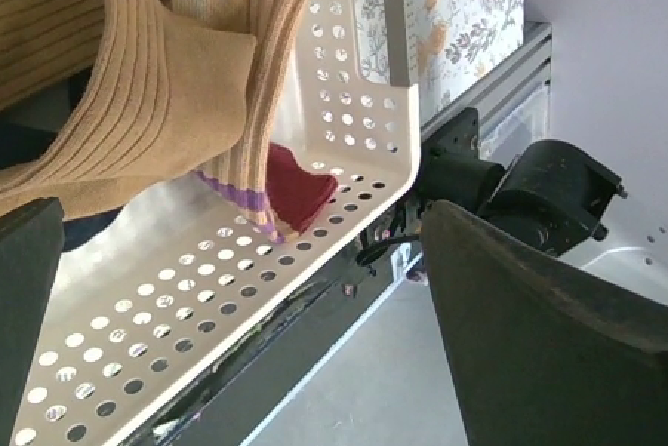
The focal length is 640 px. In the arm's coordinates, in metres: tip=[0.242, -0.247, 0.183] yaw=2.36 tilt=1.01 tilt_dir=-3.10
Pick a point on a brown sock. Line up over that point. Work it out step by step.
Brown sock: pixel (154, 122)
Spot straight below the gripper: (36, 146)
Gap right in the image ≈ 0.042 m
Gap up in the image ≈ 0.004 m
Image right, in the arm's axes = (cos(yaw), sin(yaw)) = (cos(2.36), sin(2.36)) = (-0.710, 0.704)
Image up, in the arm's axes = (-sin(yaw), cos(yaw)) = (-0.704, -0.710)
Move = gap right × image right + gap up × image up = 0.042 × (-0.710, 0.704) + 0.004 × (-0.704, -0.710) = (-0.033, 0.027) m
Goal = tip + move = (0.242, -0.247) + (-0.033, 0.027) = (0.209, -0.220) m
Distance to move = √((-0.033)² + 0.027²) = 0.043 m
Lined up before moving (within 0.02 m)? 0.043 ≥ 0.02, so no
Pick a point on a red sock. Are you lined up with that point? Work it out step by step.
Red sock: pixel (298, 190)
Spot straight below the gripper: (36, 146)
Gap right in the image ≈ 0.181 m
Gap up in the image ≈ -0.061 m
Image right, in the arm's axes = (cos(yaw), sin(yaw)) = (cos(2.36), sin(2.36)) = (-0.710, 0.704)
Image up, in the arm's axes = (-sin(yaw), cos(yaw)) = (-0.704, -0.710)
Move = gap right × image right + gap up × image up = 0.181 × (-0.710, 0.704) + (-0.061) × (-0.704, -0.710) = (-0.086, 0.171) m
Goal = tip + move = (0.242, -0.247) + (-0.086, 0.171) = (0.156, -0.076) m
Distance to move = √((-0.086)² + 0.171²) = 0.191 m
Lined up (within 0.02 m)? 0.191 ≥ 0.02, so no
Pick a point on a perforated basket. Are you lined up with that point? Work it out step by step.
Perforated basket: pixel (172, 285)
Spot straight below the gripper: (36, 146)
Gap right in the image ≈ 0.099 m
Gap up in the image ≈ -0.099 m
Image right, in the arm's axes = (cos(yaw), sin(yaw)) = (cos(2.36), sin(2.36)) = (-0.710, 0.704)
Image up, in the arm's axes = (-sin(yaw), cos(yaw)) = (-0.704, -0.710)
Move = gap right × image right + gap up × image up = 0.099 × (-0.710, 0.704) + (-0.099) × (-0.704, -0.710) = (-0.001, 0.140) m
Goal = tip + move = (0.242, -0.247) + (-0.001, 0.140) = (0.241, -0.107) m
Distance to move = √((-0.001)² + 0.140²) = 0.140 m
Lined up (within 0.02 m)? 0.140 ≥ 0.02, so no
